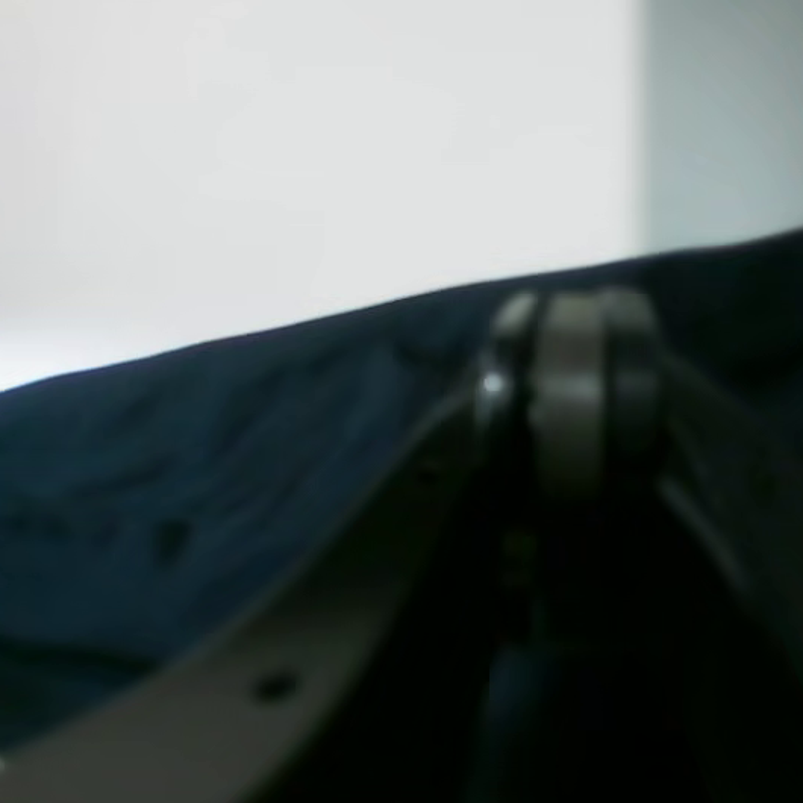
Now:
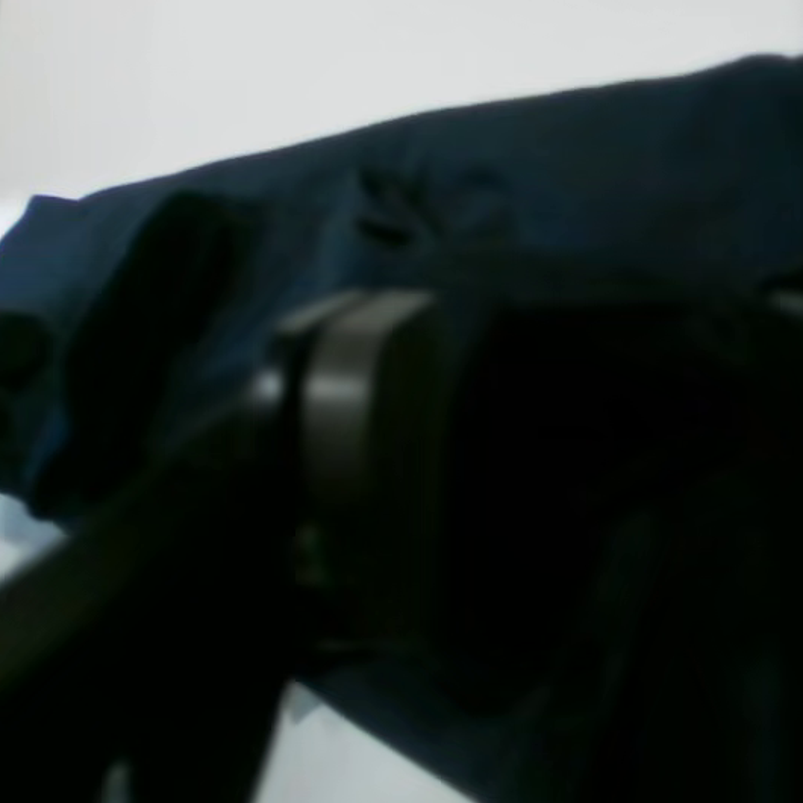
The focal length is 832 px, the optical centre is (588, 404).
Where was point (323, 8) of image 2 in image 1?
[229, 191]
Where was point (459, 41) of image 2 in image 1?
[349, 236]
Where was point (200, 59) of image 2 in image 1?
[111, 221]
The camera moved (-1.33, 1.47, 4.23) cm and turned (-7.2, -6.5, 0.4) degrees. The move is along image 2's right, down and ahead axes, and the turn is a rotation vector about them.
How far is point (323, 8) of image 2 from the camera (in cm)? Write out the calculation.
Same point in image 1: (229, 191)
Lens distortion: small
Without the rotation = (229, 191) rotated by (7.2, 6.5, -0.4) degrees = (323, 89)
Disparity in y = 89 - 8 = 81 px
Pixels from centre = 89 - 404 = -315 px
Depth = (focal length * move down - pixels from centre * move ahead) / disparity = (832 * 1.47 - (-315) * 4.23) / 81 = (1223.04 - (-1332.45)) / 81 = 2555.49 / 81 = 31.5 cm
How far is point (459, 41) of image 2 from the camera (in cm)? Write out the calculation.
Same point in image 1: (349, 236)
Lens distortion: small
Without the rotation = (349, 236) rotated by (7.2, 6.5, -0.4) degrees = (441, 131)
Disparity in y = 131 - 41 = 90 px
Pixels from centre = 131 - 404 = -273 px
Depth = (focal length * move down - pixels from centre * move ahead) / disparity = (832 * 1.47 - (-273) * 4.23) / 90 = (1223.04 - (-1154.79)) / 90 = 2377.83 / 90 = 26.4 cm
